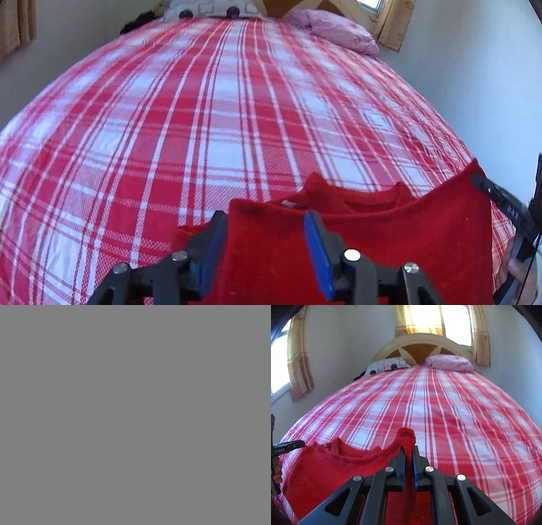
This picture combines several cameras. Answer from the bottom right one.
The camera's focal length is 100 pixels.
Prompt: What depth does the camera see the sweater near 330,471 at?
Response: approximately 7 in

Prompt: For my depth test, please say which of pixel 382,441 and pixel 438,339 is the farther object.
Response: pixel 438,339

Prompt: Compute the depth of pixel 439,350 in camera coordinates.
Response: approximately 48 in

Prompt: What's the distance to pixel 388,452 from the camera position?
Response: approximately 8 in

